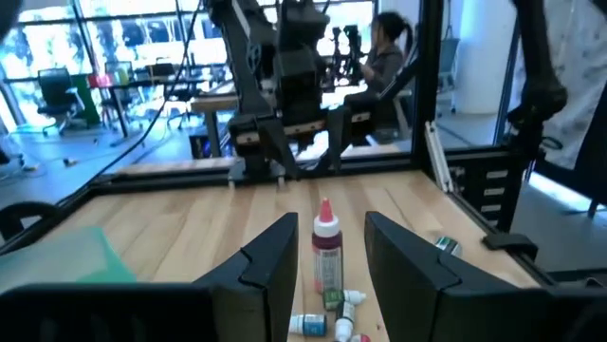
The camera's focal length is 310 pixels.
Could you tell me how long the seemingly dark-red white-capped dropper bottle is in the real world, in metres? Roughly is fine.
Maybe 0.10 m.
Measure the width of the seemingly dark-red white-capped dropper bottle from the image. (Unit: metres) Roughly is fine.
That'd be about 0.03 m.
